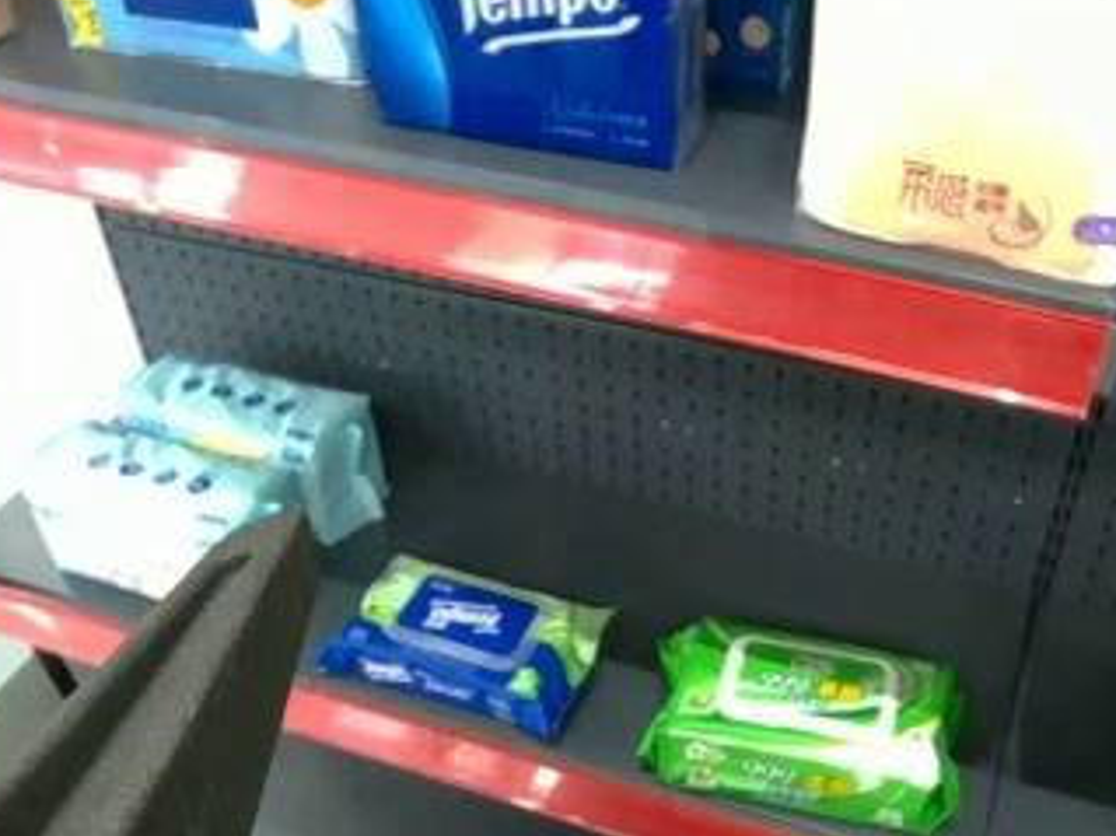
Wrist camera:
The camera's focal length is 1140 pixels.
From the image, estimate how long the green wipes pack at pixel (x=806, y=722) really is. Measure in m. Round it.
0.17 m

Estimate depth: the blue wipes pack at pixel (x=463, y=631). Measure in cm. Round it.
77 cm

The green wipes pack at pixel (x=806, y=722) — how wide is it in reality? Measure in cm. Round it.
11 cm

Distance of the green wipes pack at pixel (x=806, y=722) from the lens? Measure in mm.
694 mm

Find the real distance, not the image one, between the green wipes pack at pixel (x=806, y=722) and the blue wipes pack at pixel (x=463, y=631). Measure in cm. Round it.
24 cm

